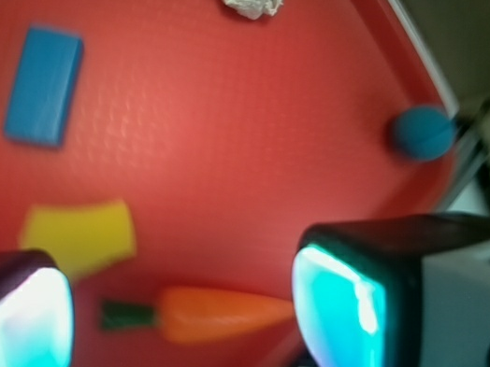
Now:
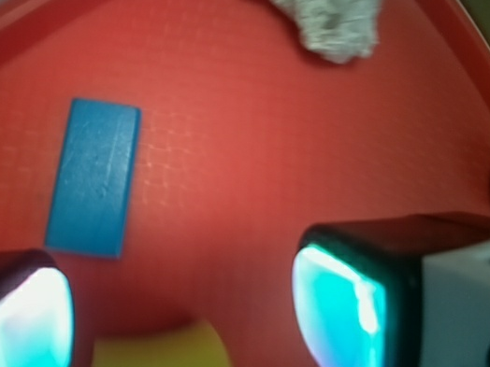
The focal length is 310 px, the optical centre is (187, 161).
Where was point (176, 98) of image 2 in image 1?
[114, 35]
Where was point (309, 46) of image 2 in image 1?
[227, 1]
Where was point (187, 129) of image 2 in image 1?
[121, 60]
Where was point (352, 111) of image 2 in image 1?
[261, 59]
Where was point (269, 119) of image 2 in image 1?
[190, 59]
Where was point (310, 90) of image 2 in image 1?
[227, 39]
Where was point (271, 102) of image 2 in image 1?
[193, 45]
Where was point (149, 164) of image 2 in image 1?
[87, 85]
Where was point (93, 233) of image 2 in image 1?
[39, 130]
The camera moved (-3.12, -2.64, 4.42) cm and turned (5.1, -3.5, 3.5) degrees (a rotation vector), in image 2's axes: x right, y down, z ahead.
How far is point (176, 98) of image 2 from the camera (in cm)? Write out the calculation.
Match in image 1: (114, 35)
Lens distortion: small
Without the rotation = (114, 35) rotated by (-5.1, 3.5, -3.5) degrees = (129, 71)
Disparity in x = 129 - 176 = -47 px
Pixels from centre = 129 - 187 = -58 px
Depth = (focal length × move right - pixels from centre × move ahead) / disparity = (310 × (-3.12) - (-58) × 4.42) / (-47) = (-967.2 - (-256.36)) / (-47) = -710.84 / (-47) = 15.1 cm
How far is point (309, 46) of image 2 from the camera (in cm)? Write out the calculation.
Match in image 1: (227, 1)
Lens distortion: small
Without the rotation = (227, 1) rotated by (-5.1, 3.5, -3.5) degrees = (236, 31)
Disparity in x = 236 - 309 = -73 px
Pixels from centre = 236 - 187 = 49 px
Depth = (focal length × move right - pixels from centre × move ahead) / disparity = (310 × (-3.12) - 49 × 4.42) / (-73) = (-967.2 - 216.58) / (-73) = -1183.78 / (-73) = 16.2 cm
